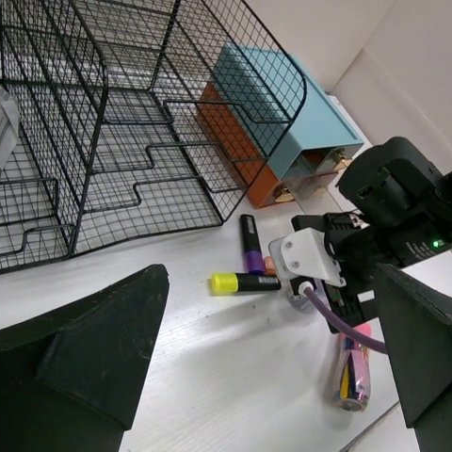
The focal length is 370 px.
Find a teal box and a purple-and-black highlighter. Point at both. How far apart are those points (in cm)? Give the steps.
Teal box: at (257, 80), depth ≈ 55.8 cm
Purple-and-black highlighter: at (251, 245), depth ≈ 54.8 cm
Offset across the image ≈ 25.0 cm
Depth offset = 55.8 − 54.8 = 1.0 cm
Distance = √(offset across the image² + depth offset²) = √(25.0² + 1.0²) = 25.0 cm
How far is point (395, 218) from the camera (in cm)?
32.8
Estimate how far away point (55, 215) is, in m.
0.43
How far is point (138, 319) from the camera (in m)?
0.12
